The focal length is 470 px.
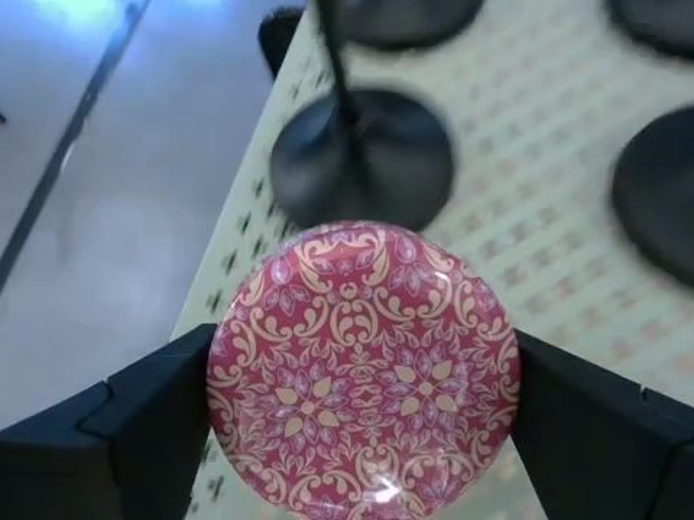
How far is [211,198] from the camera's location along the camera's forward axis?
1.39m

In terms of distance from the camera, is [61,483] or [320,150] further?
[320,150]

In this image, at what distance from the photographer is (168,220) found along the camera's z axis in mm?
1380

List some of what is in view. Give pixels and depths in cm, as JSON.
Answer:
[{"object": "round red floral-patterned tin", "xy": [363, 371], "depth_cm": 8.7}]

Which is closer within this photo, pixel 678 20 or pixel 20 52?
pixel 678 20

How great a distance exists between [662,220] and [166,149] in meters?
1.56

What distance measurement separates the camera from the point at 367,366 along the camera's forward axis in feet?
0.28

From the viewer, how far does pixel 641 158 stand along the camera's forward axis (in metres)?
0.15

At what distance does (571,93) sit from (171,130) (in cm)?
155.9

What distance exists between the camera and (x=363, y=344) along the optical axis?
0.282 feet

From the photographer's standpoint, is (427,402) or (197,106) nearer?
(427,402)

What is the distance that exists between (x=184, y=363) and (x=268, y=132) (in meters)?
0.13

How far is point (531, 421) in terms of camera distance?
0.09m

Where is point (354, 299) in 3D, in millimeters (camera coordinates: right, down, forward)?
(1, 7, 84)

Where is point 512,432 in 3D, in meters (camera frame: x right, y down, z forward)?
(0.033, 0.035, 0.097)

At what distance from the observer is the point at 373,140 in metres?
0.15

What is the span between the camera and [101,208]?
4.730ft

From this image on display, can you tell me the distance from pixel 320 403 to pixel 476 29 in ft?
0.55
